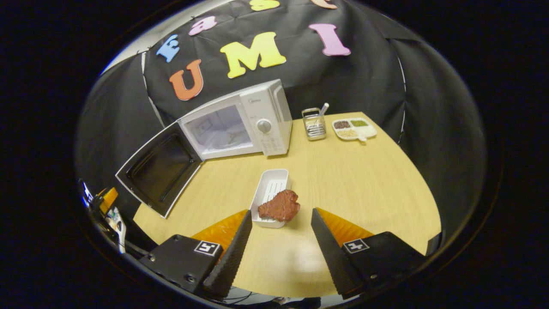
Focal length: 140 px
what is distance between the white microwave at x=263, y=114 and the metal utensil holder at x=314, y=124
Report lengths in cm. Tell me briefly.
The white microwave at x=263, y=114 and the metal utensil holder at x=314, y=124 are 24.4 cm apart.

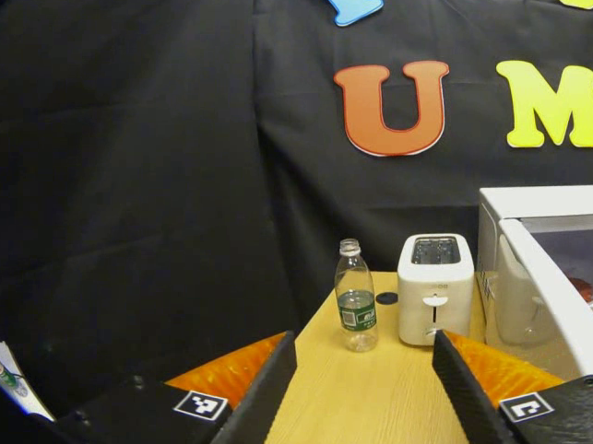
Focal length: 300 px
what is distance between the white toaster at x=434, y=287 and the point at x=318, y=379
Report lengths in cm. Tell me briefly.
The white toaster at x=434, y=287 and the point at x=318, y=379 are 23.0 cm apart.

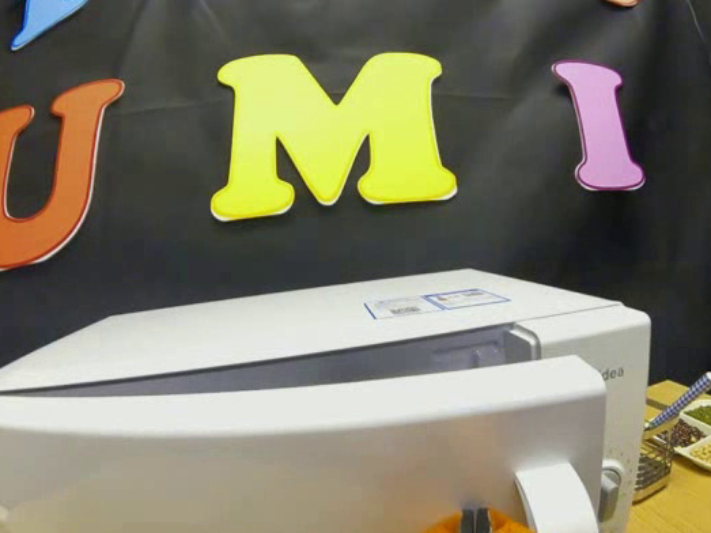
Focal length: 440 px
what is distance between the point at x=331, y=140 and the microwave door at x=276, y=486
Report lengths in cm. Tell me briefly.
The point at x=331, y=140 and the microwave door at x=276, y=486 are 54.6 cm apart.

